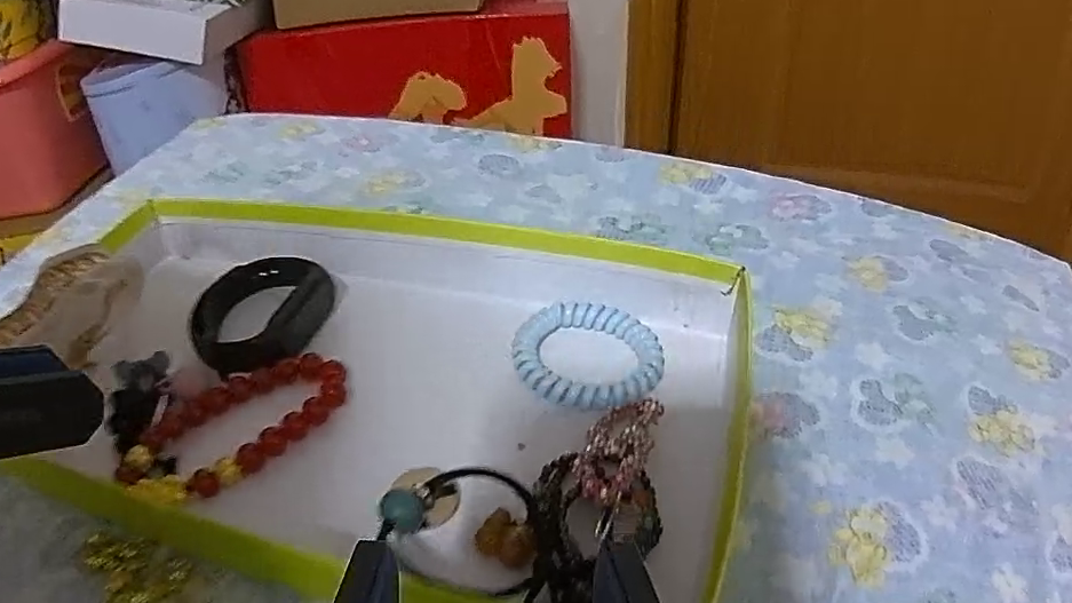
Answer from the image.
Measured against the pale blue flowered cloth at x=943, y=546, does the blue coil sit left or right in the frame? left
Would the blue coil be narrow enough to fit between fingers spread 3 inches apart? yes
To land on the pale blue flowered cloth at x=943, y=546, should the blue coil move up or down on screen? down
